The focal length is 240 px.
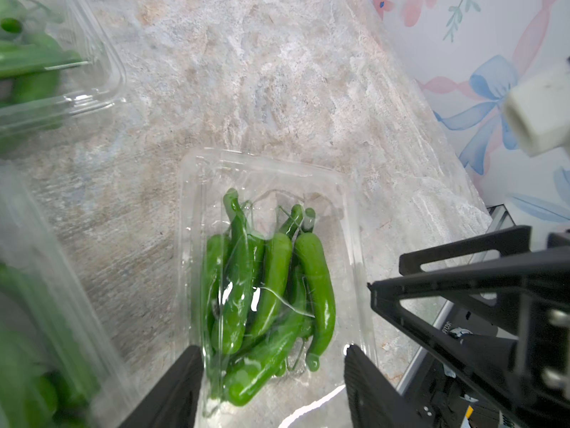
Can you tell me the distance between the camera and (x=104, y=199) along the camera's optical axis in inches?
6.47

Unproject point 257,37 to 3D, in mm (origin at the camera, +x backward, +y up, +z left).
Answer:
(-266, 182, 32)

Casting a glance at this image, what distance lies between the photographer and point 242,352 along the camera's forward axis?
0.162 metres

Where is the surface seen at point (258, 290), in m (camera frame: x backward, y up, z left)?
(-0.174, -0.053, 0.020)

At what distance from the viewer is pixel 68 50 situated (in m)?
0.172

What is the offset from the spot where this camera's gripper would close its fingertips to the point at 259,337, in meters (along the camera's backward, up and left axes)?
(-0.073, -0.030, 0.014)

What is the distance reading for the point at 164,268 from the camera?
0.172m

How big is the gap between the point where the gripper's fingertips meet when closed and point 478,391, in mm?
89

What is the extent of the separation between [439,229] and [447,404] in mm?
197

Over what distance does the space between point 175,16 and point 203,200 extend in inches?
6.66

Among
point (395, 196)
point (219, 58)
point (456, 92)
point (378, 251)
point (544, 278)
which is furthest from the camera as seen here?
point (456, 92)

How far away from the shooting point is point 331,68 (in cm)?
31.9

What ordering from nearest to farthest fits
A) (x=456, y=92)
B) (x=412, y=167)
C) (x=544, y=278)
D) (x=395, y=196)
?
1. (x=544, y=278)
2. (x=395, y=196)
3. (x=412, y=167)
4. (x=456, y=92)

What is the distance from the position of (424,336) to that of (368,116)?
0.282 m

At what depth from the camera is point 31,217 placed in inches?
5.67

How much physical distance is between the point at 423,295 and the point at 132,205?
0.631ft

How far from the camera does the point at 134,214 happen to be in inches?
6.73

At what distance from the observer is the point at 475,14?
1.252 ft

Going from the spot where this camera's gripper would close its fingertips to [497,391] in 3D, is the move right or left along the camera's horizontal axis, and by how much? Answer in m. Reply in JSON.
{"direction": "right", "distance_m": 0.090}

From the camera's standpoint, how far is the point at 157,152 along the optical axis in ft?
0.617

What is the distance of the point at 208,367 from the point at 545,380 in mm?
164

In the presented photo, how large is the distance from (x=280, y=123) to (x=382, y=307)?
18.9 cm

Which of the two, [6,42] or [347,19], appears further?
[347,19]

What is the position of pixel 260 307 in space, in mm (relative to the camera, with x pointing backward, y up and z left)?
(-170, -63, 18)

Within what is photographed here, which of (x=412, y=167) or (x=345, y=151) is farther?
(x=412, y=167)

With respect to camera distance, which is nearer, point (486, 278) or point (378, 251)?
point (486, 278)

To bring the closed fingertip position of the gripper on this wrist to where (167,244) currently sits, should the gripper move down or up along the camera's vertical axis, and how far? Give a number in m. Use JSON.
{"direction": "up", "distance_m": 0.030}
